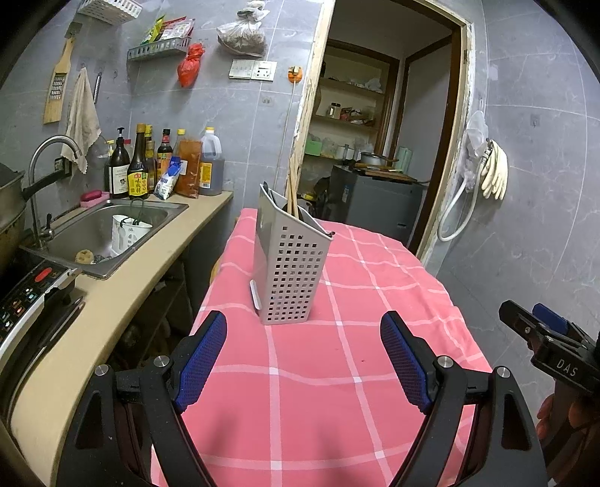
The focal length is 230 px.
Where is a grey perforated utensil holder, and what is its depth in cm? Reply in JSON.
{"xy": [287, 277], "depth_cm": 27.4}
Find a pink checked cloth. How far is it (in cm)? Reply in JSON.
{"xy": [338, 374], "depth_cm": 24.7}
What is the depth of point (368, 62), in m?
1.559
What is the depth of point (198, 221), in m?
0.554
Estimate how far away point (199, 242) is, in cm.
93.7
